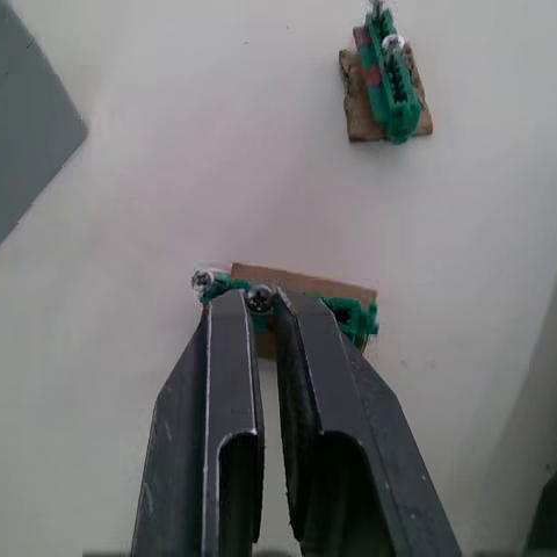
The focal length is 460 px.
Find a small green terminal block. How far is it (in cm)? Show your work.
Location: (395, 101)
Edge pixels: (365, 84), (408, 70)
Size in pixels = sqrt((408 - 365)^2 + (84 - 70)^2) = 45 px
Real size ≈ 1.5 cm
Distance from the camera = focal length * real size / size in pixels = 460 * 1.5 / 45 = 15.3 cm
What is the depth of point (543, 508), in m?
0.12
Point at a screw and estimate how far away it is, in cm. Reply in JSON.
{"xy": [260, 295], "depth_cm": 10.3}
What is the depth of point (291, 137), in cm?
17.2
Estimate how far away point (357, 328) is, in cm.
12.0
